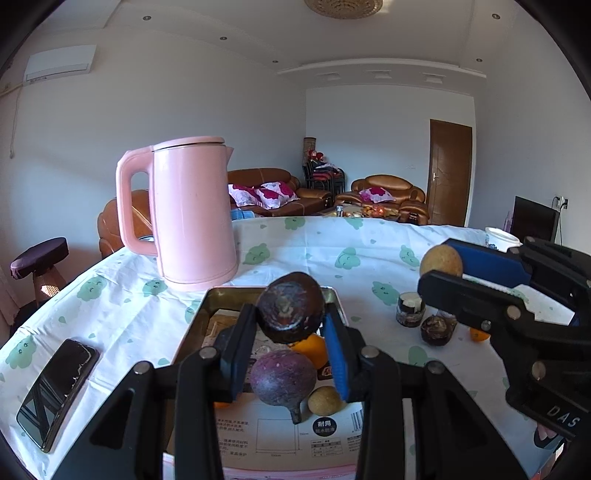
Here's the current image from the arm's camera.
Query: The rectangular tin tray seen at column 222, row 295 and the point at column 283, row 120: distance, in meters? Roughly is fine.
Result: Looks like 4.2 m.
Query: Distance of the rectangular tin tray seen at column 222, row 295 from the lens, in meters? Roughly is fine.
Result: Somewhere near 0.3 m.
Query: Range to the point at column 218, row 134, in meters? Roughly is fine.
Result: It's roughly 2.7 m from the lens.
